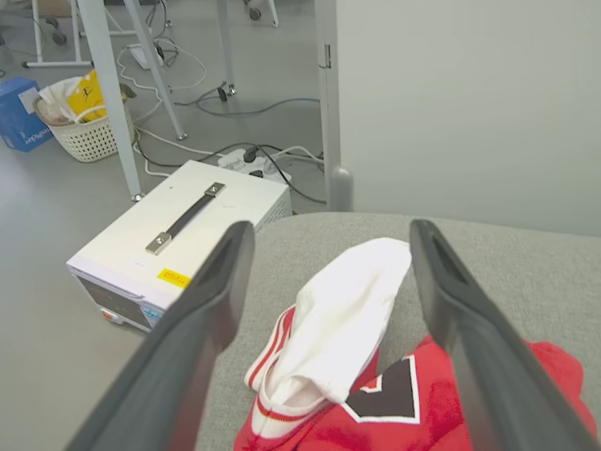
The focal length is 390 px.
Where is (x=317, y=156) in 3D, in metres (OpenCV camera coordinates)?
(0.050, -0.209, 1.149)

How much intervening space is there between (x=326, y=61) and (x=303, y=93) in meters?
0.973

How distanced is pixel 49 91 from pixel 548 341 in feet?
4.840

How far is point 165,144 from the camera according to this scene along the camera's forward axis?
1.274 meters

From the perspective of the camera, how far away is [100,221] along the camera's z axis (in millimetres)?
1027

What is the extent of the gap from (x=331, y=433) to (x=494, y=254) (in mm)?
243

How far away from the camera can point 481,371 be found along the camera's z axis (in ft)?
0.217

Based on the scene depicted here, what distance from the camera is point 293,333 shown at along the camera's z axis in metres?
0.238

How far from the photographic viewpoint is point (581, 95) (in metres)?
0.459

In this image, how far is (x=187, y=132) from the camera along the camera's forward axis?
131.1 centimetres

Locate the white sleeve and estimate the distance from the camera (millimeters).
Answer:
(340, 325), 234 millimeters

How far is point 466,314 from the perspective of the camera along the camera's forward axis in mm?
75

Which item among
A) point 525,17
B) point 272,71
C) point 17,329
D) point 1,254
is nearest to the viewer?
point 525,17

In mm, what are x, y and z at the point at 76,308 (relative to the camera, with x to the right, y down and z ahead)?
(-470, 174, 830)

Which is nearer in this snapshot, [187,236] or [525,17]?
[525,17]

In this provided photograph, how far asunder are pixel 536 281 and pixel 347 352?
204 mm

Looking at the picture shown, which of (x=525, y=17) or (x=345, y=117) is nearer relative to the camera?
(x=525, y=17)

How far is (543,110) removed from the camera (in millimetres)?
489
